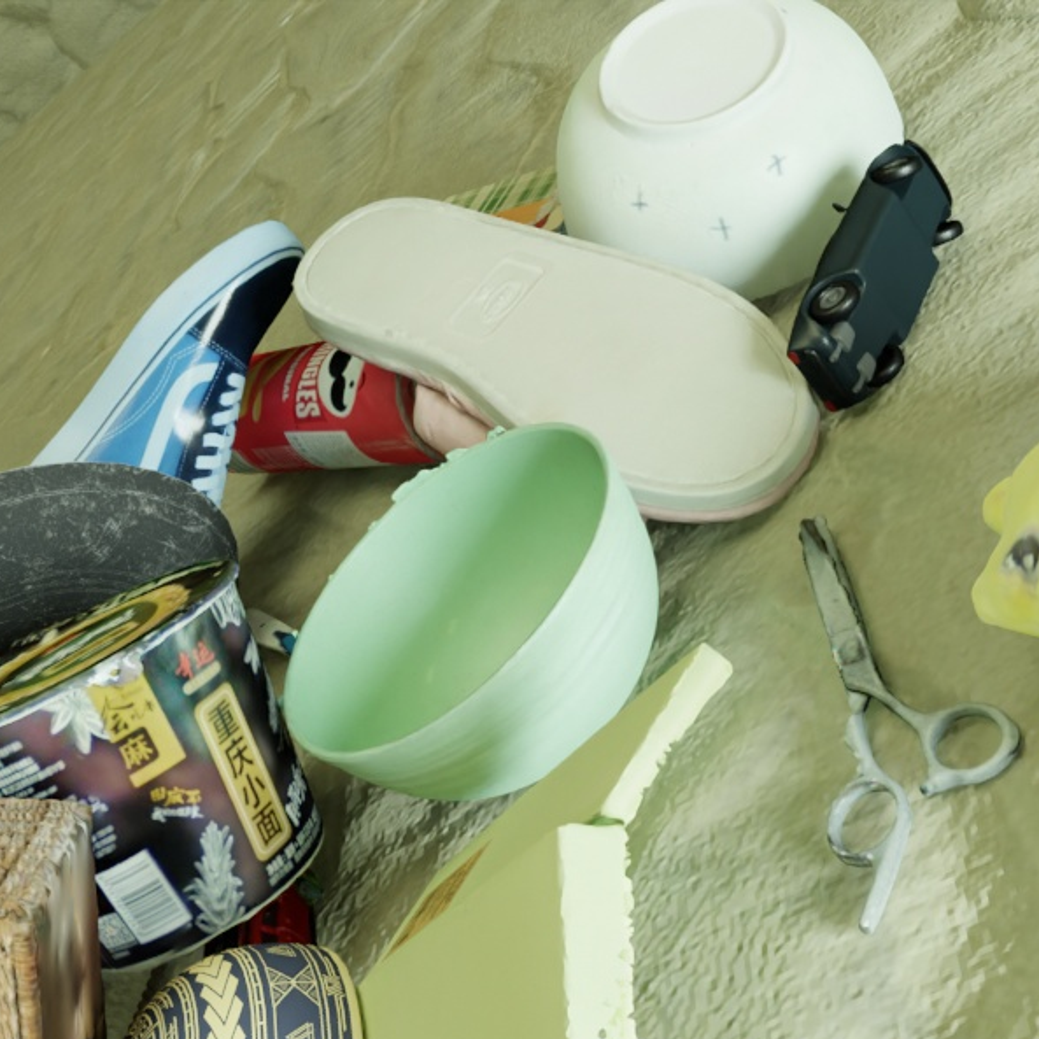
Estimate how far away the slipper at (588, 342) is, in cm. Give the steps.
Opposite edges: (343, 216), (807, 471)
True size across the line of sight ≈ 22.3 cm
Size in the image = √((807 - 343)² + (471 - 216)²) = 529 px
Focal length ≈ 1610 px
Distance = focal length · true size / size in the image = 1610 · 22.3 / 529 = 67.9 cm
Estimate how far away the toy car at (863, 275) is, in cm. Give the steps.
Opposite edges: (927, 153), (821, 402)
True size across the line of sight ≈ 10.3 cm
Size in the image = √((927 - 821)² + (402 - 153)²) = 271 px
Distance = focal length · true size / size in the image = 1610 · 10.3 / 271 = 61.2 cm
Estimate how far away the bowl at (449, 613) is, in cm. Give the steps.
Opposite edges: (496, 431), (494, 797)
True size across the line of sight ≈ 13.3 cm
Size in the image = √((496 - 494)² + (797 - 431)²) = 366 px
Distance = focal length · true size / size in the image = 1610 · 13.3 / 366 = 58.5 cm
